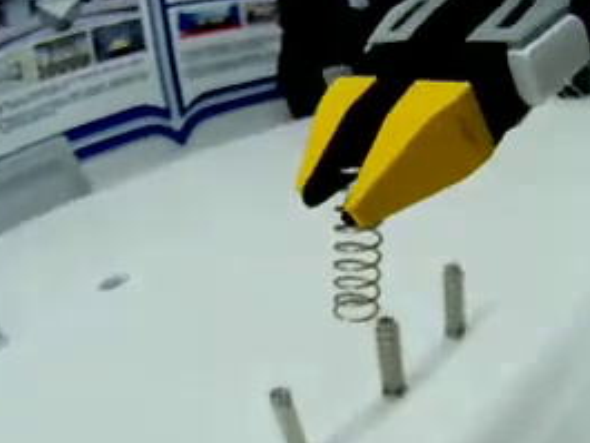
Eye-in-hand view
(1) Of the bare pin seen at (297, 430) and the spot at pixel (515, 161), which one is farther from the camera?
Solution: spot at pixel (515, 161)
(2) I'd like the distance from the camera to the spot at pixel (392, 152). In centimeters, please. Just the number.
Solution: 12.5
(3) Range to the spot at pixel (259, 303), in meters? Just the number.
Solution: 0.437
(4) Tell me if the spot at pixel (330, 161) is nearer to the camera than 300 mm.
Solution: yes
